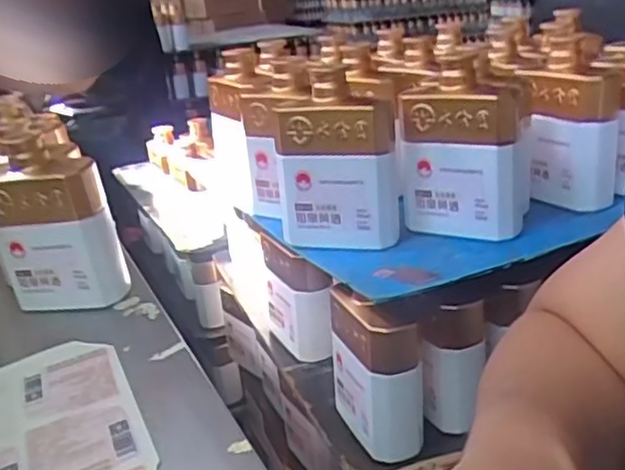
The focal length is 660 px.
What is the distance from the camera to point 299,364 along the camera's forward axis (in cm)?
77.0

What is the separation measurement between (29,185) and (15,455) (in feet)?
0.789

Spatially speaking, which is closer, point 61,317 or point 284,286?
point 61,317

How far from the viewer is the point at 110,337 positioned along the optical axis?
1.909 ft

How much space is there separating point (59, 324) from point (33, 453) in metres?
0.203

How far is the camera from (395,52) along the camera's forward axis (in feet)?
2.751

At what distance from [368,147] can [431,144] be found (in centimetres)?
6.1

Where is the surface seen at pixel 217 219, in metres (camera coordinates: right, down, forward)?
(-0.182, -0.030, 1.275)

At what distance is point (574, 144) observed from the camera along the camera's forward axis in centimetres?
64.8

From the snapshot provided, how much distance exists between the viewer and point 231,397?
1.340 meters

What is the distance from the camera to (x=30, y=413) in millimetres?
499

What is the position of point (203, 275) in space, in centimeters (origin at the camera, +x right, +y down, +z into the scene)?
(-20.8, 7.7, 126.8)

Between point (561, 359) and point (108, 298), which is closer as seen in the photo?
point (561, 359)

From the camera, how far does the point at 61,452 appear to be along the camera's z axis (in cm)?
45.3

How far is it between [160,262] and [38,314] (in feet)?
3.216

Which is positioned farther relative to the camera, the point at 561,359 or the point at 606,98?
the point at 606,98

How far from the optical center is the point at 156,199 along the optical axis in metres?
1.560

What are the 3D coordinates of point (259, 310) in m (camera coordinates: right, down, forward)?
(-0.070, 0.099, 0.878)

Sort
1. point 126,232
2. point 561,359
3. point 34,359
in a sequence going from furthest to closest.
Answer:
point 126,232
point 34,359
point 561,359

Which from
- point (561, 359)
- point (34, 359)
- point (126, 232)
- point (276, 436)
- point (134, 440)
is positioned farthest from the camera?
point (126, 232)

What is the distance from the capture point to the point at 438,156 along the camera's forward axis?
0.605 metres

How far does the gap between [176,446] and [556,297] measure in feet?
0.867

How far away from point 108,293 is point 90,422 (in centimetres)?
18.0
